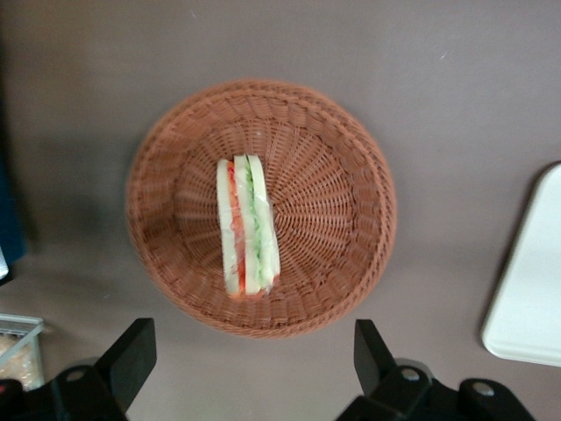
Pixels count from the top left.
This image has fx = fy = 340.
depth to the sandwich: 334 millimetres
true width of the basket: 289 millimetres
